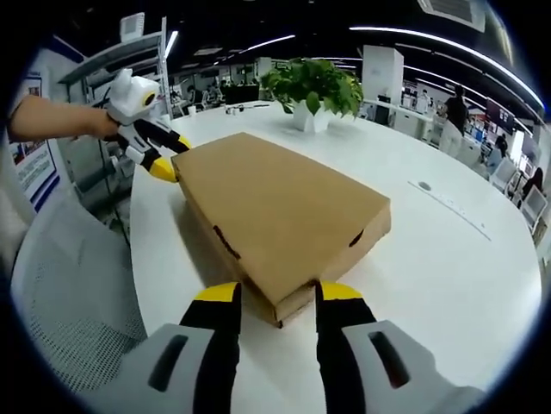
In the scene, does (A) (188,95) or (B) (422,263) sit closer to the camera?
(B) (422,263)

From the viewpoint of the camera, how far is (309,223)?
0.445ft

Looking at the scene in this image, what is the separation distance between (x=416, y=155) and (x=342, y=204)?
616mm

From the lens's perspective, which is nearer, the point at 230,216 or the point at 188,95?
the point at 230,216

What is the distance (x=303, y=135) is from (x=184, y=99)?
5733mm

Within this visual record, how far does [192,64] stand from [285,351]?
730.4cm

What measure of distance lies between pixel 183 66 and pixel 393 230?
725.3 cm

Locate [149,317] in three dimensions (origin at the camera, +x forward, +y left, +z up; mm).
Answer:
(145, 152, -136)

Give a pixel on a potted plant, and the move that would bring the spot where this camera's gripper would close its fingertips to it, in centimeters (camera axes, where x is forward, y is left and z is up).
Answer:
(314, 86), offset (36.5, -11.3, 43.7)

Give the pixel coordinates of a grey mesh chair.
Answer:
(70, 277)

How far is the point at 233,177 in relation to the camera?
0.637ft

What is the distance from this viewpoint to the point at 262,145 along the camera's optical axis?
0.860ft

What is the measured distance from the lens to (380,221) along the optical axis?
14.6 cm

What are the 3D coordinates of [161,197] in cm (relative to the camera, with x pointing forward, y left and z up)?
(33.9, 25.1, 1.5)

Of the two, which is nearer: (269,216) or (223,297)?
(223,297)

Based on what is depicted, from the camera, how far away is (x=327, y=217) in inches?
5.48

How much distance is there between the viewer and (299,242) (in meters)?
0.122

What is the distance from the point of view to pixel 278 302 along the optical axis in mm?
91

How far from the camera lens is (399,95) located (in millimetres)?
3779
